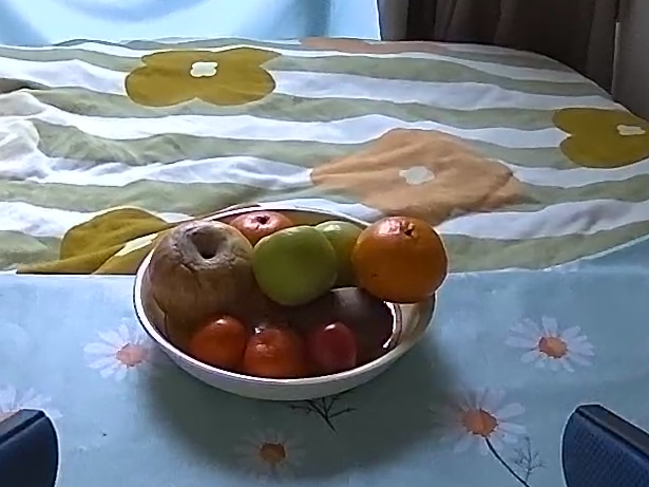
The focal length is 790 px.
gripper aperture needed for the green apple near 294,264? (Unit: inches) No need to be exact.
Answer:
Close to 2 inches.
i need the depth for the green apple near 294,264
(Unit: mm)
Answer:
That's 489 millimeters.
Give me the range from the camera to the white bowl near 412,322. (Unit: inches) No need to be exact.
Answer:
I'd say 20 inches.
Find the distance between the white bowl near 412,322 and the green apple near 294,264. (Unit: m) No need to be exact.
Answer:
About 0.09 meters.
